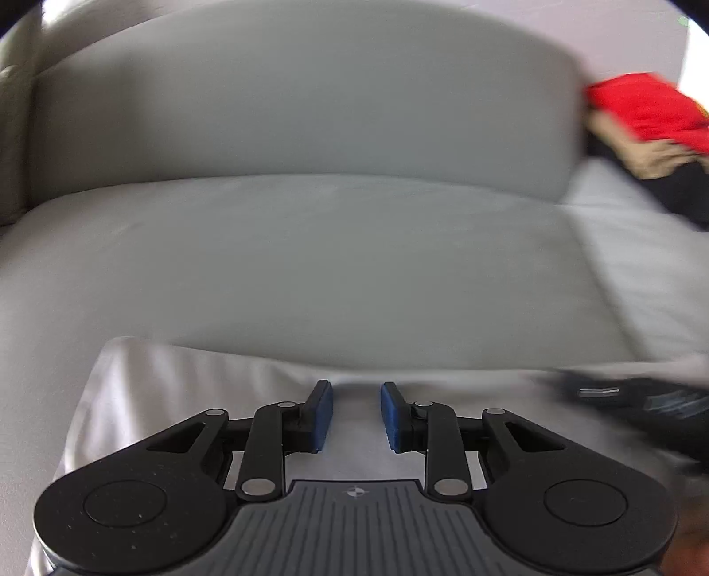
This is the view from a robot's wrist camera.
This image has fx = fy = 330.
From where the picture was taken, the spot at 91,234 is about 26.4 centimeters away.
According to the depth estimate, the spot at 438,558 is 4.2 centimeters from the camera.
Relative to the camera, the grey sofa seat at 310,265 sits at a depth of 22.7 centimeters.
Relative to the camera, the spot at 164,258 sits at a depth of 23.1 centimeters.
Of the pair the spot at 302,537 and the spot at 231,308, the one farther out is the spot at 231,308.
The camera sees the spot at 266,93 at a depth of 31.9 centimeters.
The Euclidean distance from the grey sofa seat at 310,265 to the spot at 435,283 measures 8.7 centimeters.
